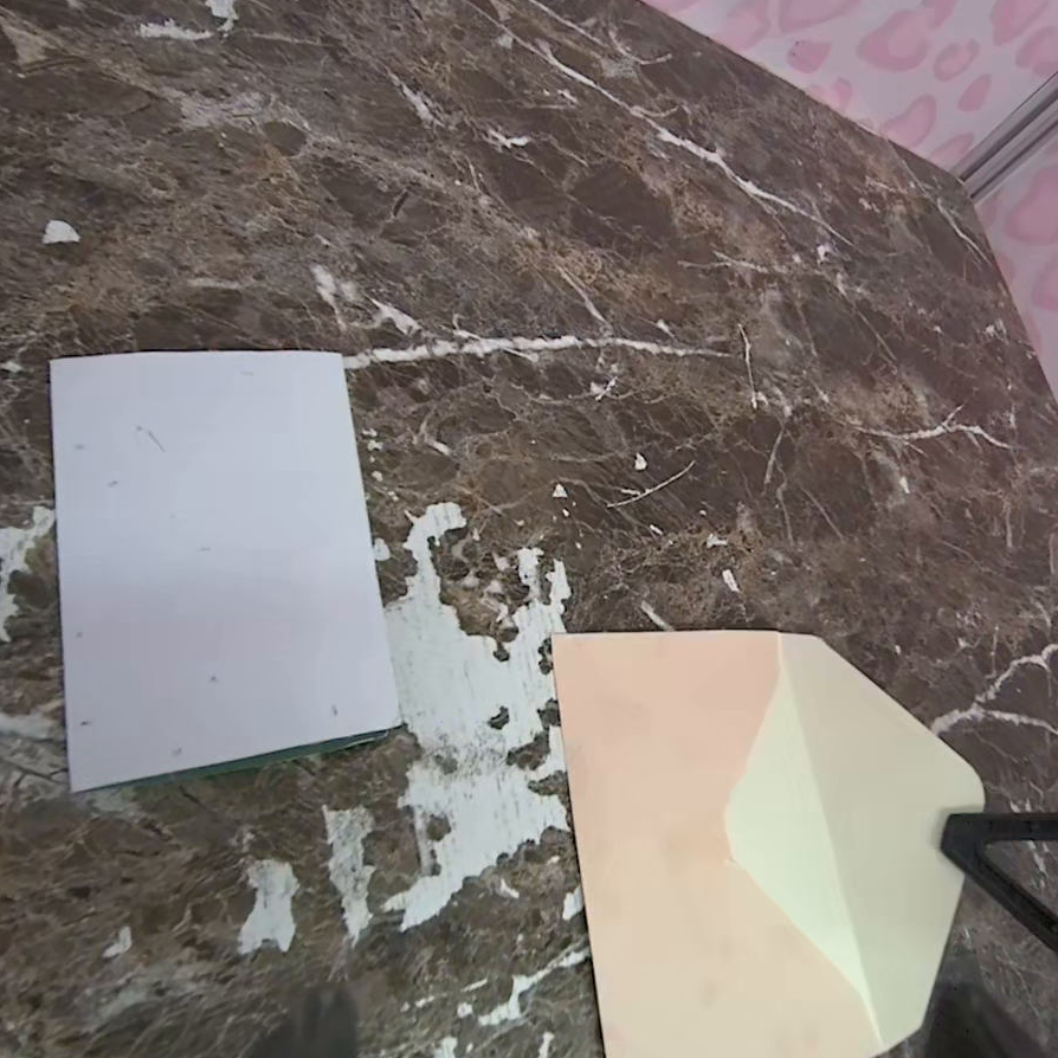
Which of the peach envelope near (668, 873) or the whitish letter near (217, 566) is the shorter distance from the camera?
the whitish letter
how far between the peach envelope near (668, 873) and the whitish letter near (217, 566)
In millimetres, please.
187 mm
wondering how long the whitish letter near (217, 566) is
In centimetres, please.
12.6 cm
